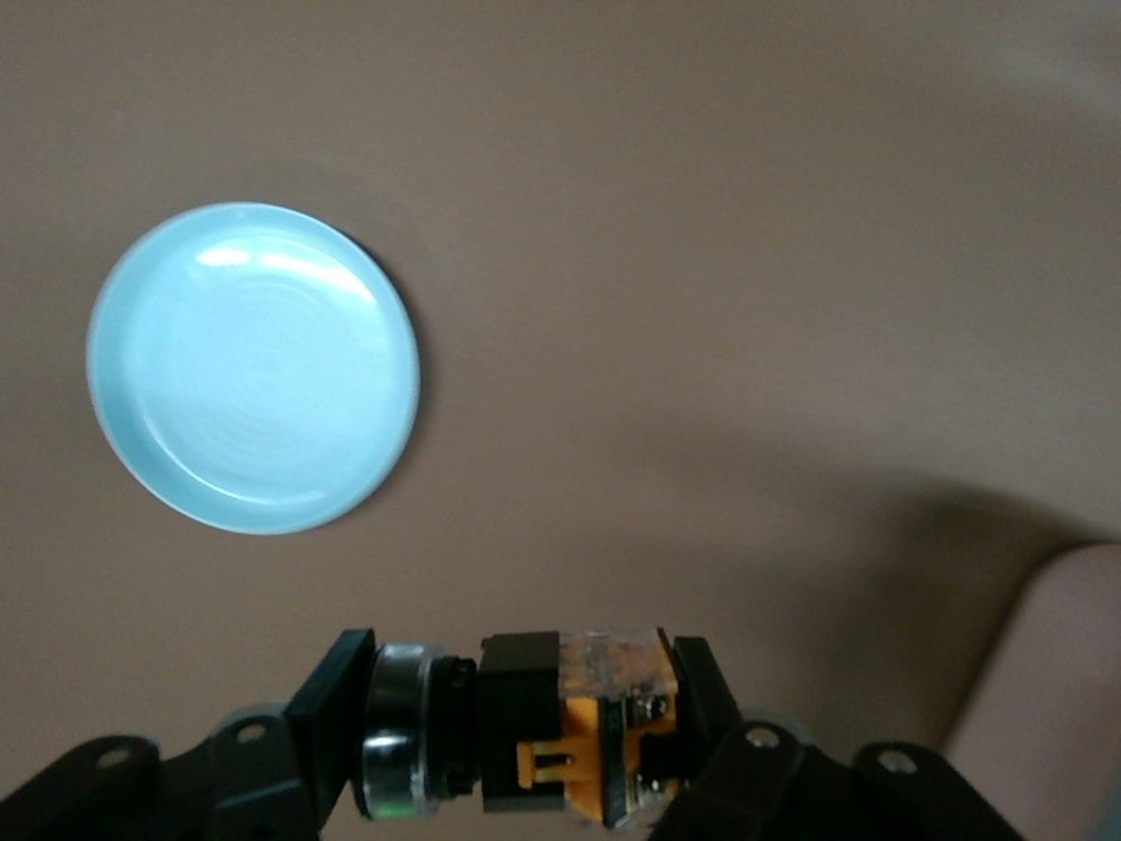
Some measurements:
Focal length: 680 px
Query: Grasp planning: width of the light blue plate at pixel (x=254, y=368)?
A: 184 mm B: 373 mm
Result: A: 184 mm
